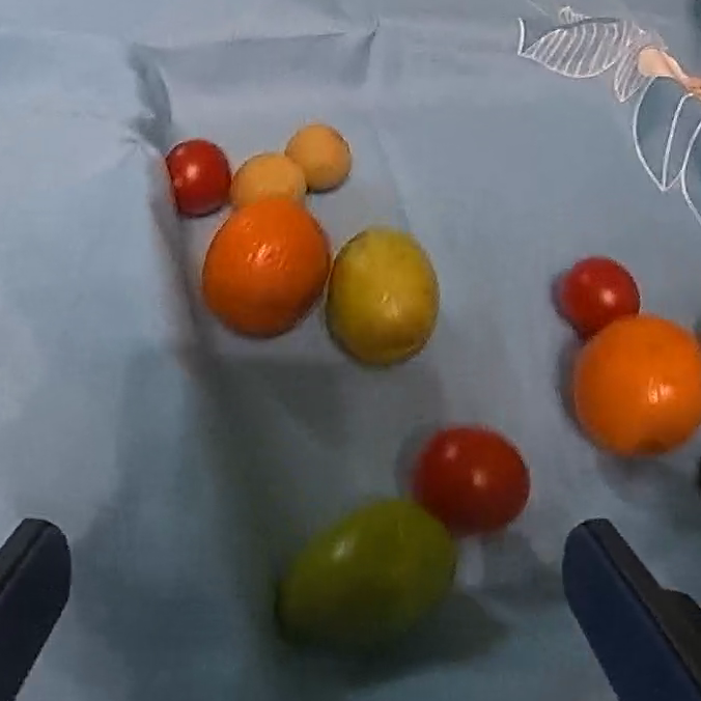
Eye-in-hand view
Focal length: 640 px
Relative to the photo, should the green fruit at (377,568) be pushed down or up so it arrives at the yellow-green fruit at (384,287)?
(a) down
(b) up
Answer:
b
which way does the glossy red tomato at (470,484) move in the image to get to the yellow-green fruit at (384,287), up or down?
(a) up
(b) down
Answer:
a
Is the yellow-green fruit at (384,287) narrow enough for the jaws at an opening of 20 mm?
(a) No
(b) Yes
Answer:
a
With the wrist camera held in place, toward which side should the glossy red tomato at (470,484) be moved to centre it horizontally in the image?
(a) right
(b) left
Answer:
b
